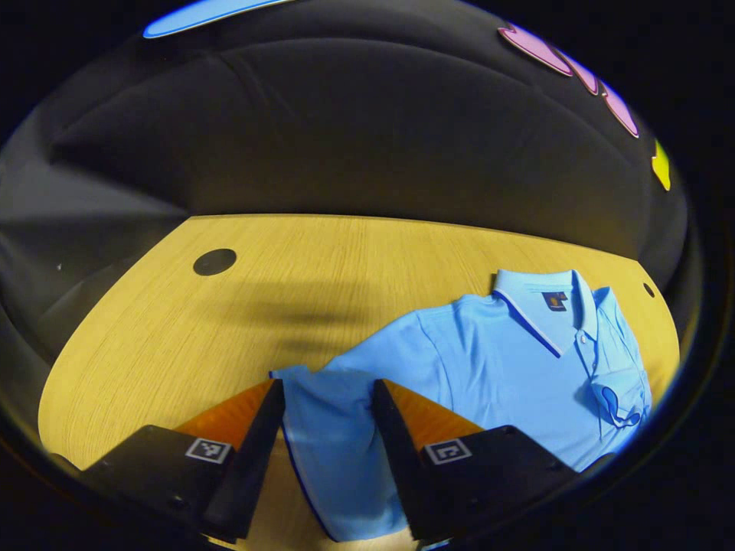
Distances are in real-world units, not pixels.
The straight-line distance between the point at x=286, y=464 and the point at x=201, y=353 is 10 centimeters.
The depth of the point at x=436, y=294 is 20 centimeters.
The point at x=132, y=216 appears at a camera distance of 23 centimeters.
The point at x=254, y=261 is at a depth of 22 centimeters.
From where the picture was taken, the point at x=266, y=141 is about 21 centimeters away.
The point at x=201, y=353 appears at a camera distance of 13 centimeters.
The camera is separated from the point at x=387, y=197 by 29 centimeters.
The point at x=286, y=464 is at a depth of 9 centimeters.
